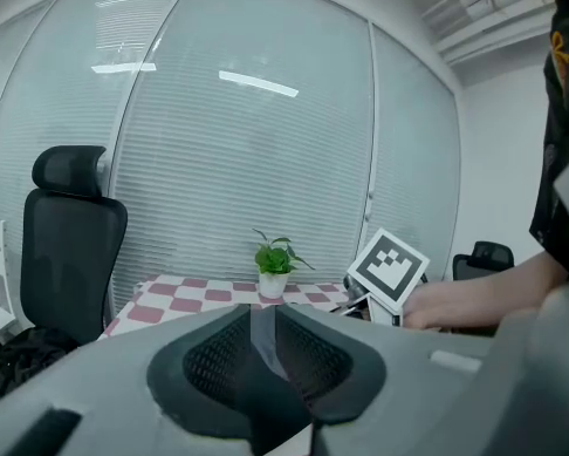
Distance between the surface at <192, 196> and the surface at <382, 189> please
~87.5cm.
Distance between the surface at <235, 76> and the surface at <171, 240> please
~70.2cm.
Distance between the surface at <399, 319> and the surface at <326, 211> please
~63.0cm.
Where along the depth axis is the surface at <171, 240>, counting from the camera?
~57.8cm.
Are the camera and the surface at <399, 319> separated by more than 30cm? (yes/no)
No.
Tell me: the surface at <382, 189> or the surface at <192, 196>, which is nearer the camera?
The surface at <192, 196>.
How far away from the viewer does the surface at <235, 76> sit?
~55.5cm.
Distance of the surface at <326, 211> from the lens?
~75.9cm.
